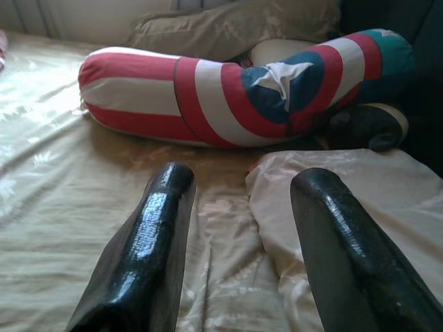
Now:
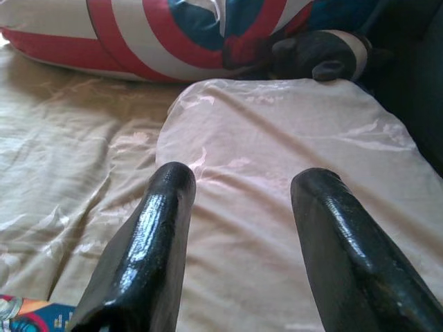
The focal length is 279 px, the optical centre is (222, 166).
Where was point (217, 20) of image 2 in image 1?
[283, 98]
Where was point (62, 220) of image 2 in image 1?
[189, 295]
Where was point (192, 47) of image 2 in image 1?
[263, 121]
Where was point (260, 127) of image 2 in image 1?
hidden
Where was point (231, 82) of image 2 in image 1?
[302, 154]
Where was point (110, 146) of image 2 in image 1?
[199, 214]
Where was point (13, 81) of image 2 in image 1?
[98, 151]
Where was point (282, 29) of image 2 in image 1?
[335, 104]
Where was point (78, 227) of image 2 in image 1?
[204, 301]
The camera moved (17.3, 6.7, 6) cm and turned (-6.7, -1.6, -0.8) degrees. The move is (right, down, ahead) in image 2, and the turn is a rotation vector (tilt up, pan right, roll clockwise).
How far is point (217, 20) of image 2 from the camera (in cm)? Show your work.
Same point in image 1: (283, 98)
Lens distortion: small
With the camera's turn undone = (283, 98) rotated by (6.7, 1.6, 0.8) degrees = (295, 63)
Disparity in x = 295 - 217 = 78 px
Pixels from centre = 295 - 222 = 73 px
Depth = (focal length * move right - pixels from centre * move ahead) / disparity = (279 * 17.3 - 73 * 6) / 78 = (4826.7 - 438) / 78 = 4388.7 / 78 = 56.3 cm
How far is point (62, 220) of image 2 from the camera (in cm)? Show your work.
Same point in image 1: (189, 295)
Lens distortion: small
With the camera's turn undone = (189, 295) rotated by (6.7, 1.6, 0.8) degrees = (197, 257)
Disparity in x = 197 - 62 = 135 px
Pixels from centre = 197 - 222 = -25 px
Depth = (focal length * move right - pixels from centre * move ahead) / disparity = (279 * 17.3 - (-25) * 6) / 135 = (4826.7 - (-150)) / 135 = 4976.7 / 135 = 36.9 cm
